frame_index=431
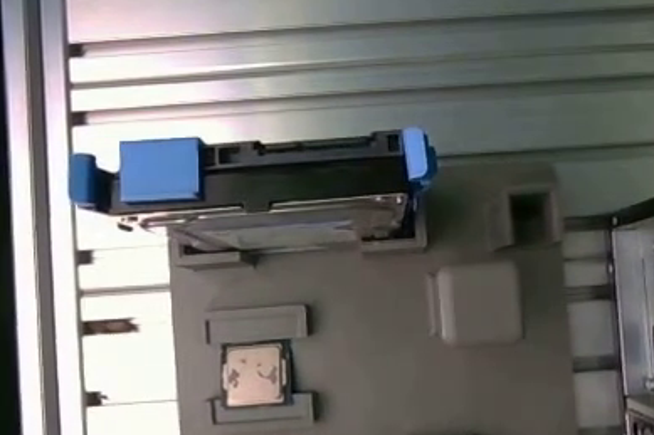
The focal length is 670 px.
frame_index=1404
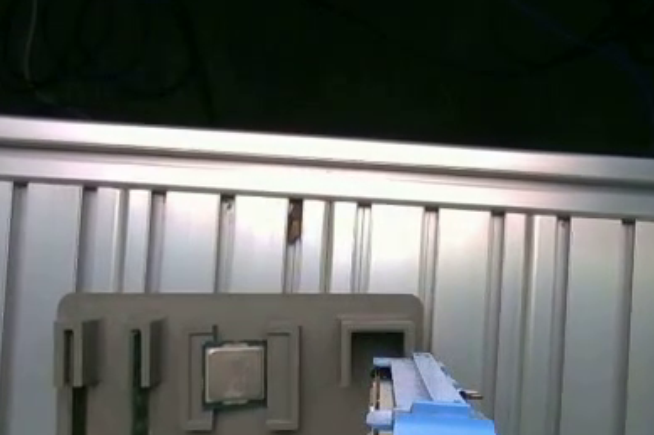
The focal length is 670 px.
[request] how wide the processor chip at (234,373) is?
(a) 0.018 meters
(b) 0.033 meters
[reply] b
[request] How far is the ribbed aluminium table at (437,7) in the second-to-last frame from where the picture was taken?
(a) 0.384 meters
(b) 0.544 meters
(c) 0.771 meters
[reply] a
